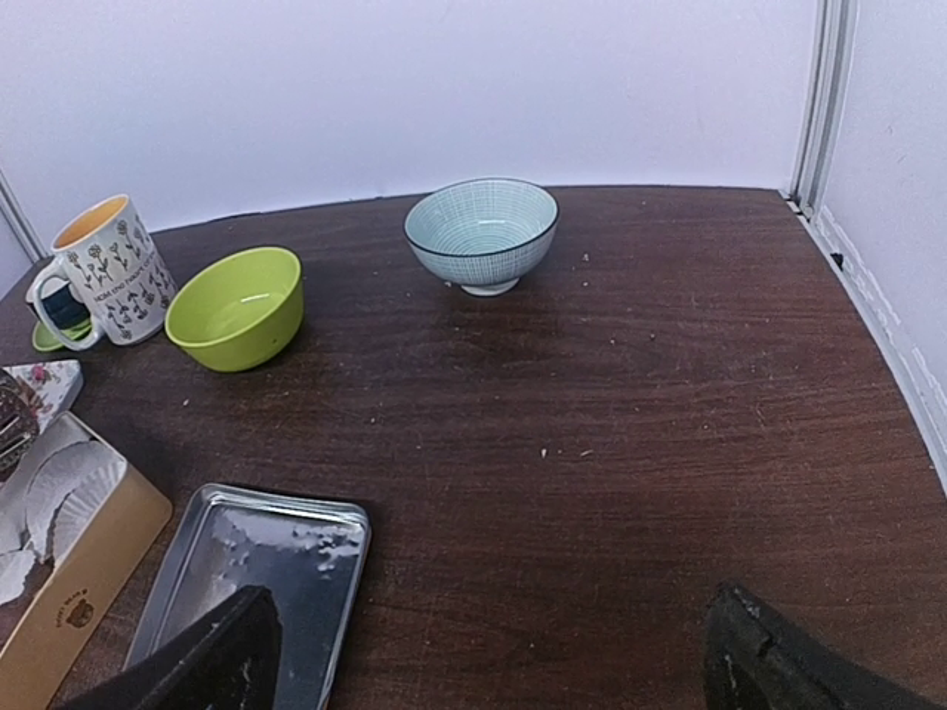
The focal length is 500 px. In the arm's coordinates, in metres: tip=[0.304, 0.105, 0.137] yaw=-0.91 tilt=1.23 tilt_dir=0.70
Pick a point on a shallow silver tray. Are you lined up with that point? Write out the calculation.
Shallow silver tray: at (301, 548)
Spot straight below the gripper: (527, 697)
Gap right in the image: about -0.116 m
Gap up in the image: about 0.076 m
Image right, in the arm's axes = (cos(yaw), sin(yaw)) = (cos(-0.91), sin(-0.91)) = (0.614, -0.790)
Image up, in the arm's axes = (-sin(yaw), cos(yaw)) = (0.790, 0.614)
Move = gap right * image right + gap up * image up = -0.116 * (0.614, -0.790) + 0.076 * (0.790, 0.614) = (-0.011, 0.138) m
Goal = tip + move = (0.304, 0.105) + (-0.011, 0.138) = (0.293, 0.243) m
Length of the move = sqrt((-0.011)^2 + 0.138^2) = 0.138 m
Lined up (within 0.02 m)? 0.138 >= 0.02, so no
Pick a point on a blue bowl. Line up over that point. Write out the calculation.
Blue bowl: at (478, 232)
Spot straight below the gripper: (527, 697)
Gap right in the image: about -0.015 m
Gap up in the image: about 0.321 m
Image right, in the arm's axes = (cos(yaw), sin(yaw)) = (cos(-0.91), sin(-0.91)) = (0.614, -0.790)
Image up, in the arm's axes = (-sin(yaw), cos(yaw)) = (0.790, 0.614)
Move = gap right * image right + gap up * image up = -0.015 * (0.614, -0.790) + 0.321 * (0.790, 0.614) = (0.244, 0.209) m
Goal = tip + move = (0.304, 0.105) + (0.244, 0.209) = (0.548, 0.314) m
Length of the move = sqrt(0.244^2 + 0.209^2) = 0.321 m
Already lined up (within 0.02 m)? 0.321 >= 0.02, so no
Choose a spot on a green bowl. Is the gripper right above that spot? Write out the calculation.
Green bowl: at (234, 314)
Spot straight below the gripper: (527, 697)
Gap right in the image: about -0.221 m
Gap up in the image: about 0.270 m
Image right, in the arm's axes = (cos(yaw), sin(yaw)) = (cos(-0.91), sin(-0.91)) = (0.614, -0.790)
Image up, in the arm's axes = (-sin(yaw), cos(yaw)) = (0.790, 0.614)
Move = gap right * image right + gap up * image up = -0.221 * (0.614, -0.790) + 0.270 * (0.790, 0.614) = (0.078, 0.340) m
Goal = tip + move = (0.304, 0.105) + (0.078, 0.340) = (0.382, 0.445) m
Length of the move = sqrt(0.078^2 + 0.340^2) = 0.349 m
Lined up (within 0.02 m)? 0.349 >= 0.02, so no
